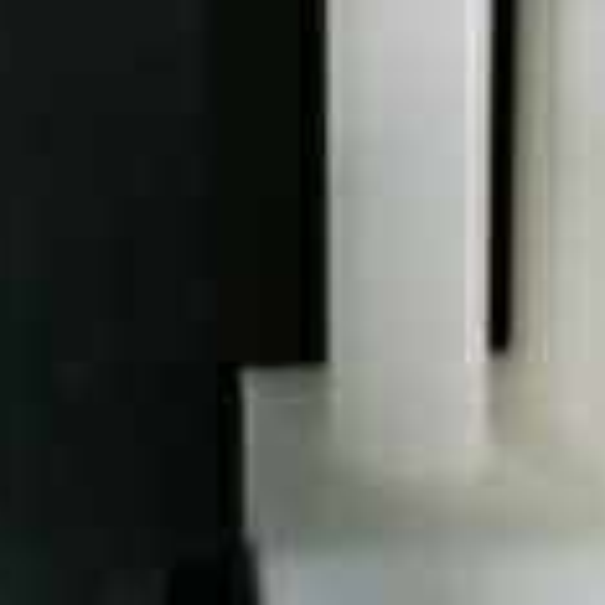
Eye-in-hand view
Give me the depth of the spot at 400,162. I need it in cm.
6.6 centimeters.
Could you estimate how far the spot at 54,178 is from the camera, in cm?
8.8 centimeters.
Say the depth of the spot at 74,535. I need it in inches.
3.7 inches.
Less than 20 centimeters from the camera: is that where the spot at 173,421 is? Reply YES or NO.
YES.
